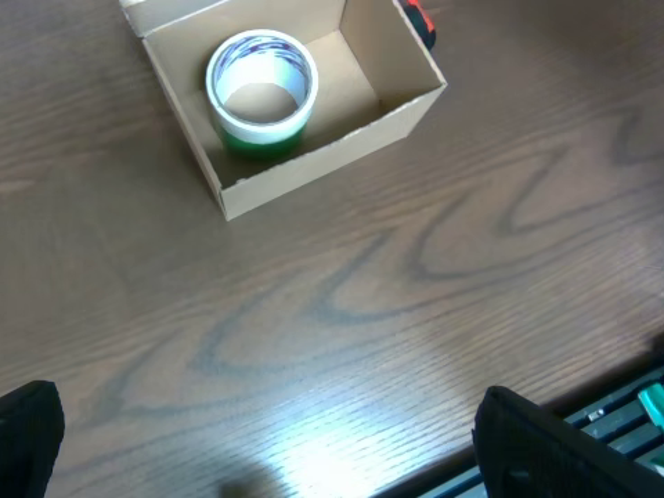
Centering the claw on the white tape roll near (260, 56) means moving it 0.5 cm to the left and 5.2 cm up.
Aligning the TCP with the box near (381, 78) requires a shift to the right.
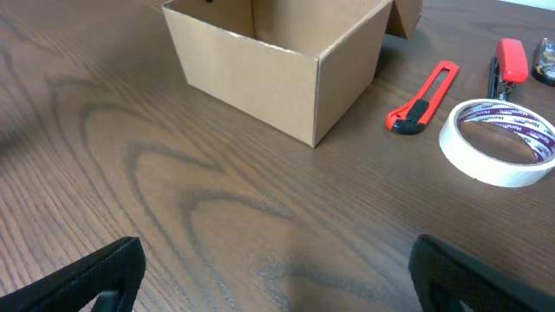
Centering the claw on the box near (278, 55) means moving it 0.2 cm to the right and 5.0 cm up.
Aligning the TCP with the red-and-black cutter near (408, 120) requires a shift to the right.
